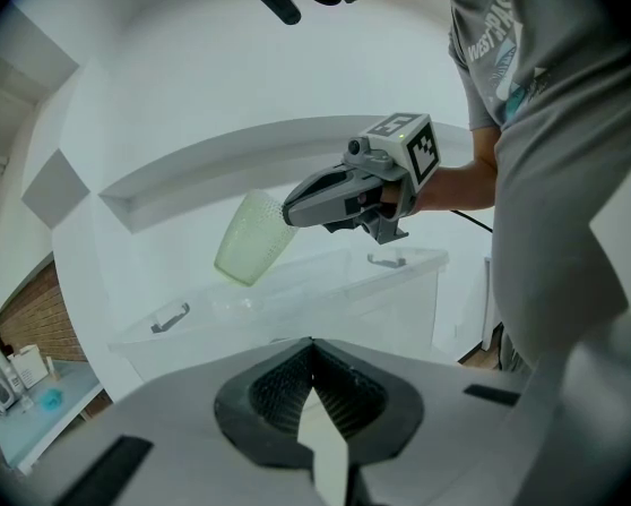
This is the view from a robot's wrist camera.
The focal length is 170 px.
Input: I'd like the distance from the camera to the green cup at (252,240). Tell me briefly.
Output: Along the camera's viewing axis, the green cup at (252,240) is 183 millimetres out.
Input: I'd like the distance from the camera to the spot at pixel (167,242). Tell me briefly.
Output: Along the camera's viewing axis, the spot at pixel (167,242) is 542 millimetres out.
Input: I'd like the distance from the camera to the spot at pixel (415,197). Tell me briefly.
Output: Along the camera's viewing axis, the spot at pixel (415,197) is 177 millimetres out.
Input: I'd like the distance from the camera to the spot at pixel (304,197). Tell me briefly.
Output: Along the camera's viewing axis, the spot at pixel (304,197) is 174 millimetres out.
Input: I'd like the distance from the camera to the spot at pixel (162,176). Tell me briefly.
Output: Along the camera's viewing axis, the spot at pixel (162,176) is 468 millimetres out.
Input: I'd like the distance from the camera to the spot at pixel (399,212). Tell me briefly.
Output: Along the camera's viewing axis, the spot at pixel (399,212) is 180 millimetres out.
